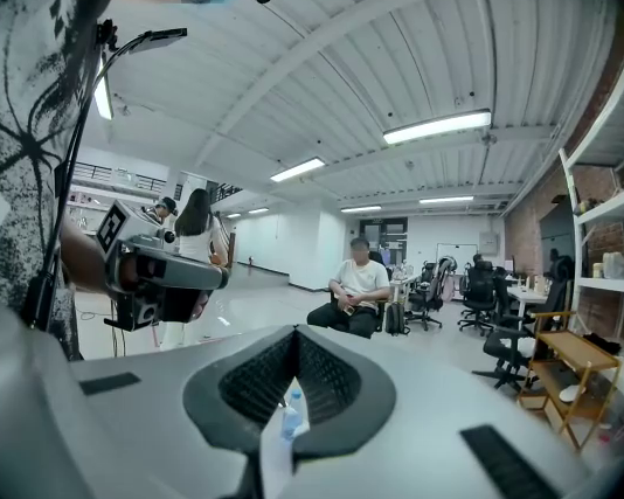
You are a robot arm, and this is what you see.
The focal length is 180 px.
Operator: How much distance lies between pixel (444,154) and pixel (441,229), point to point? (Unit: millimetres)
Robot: Roughly 2914 mm.
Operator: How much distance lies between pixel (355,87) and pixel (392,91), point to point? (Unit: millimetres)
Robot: Roughly 409 mm.
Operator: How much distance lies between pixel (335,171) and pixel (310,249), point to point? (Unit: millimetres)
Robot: Roughly 2543 mm.
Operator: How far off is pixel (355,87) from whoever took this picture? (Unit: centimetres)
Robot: It's roughly 146.1 cm from the lens.
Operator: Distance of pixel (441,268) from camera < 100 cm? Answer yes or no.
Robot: no
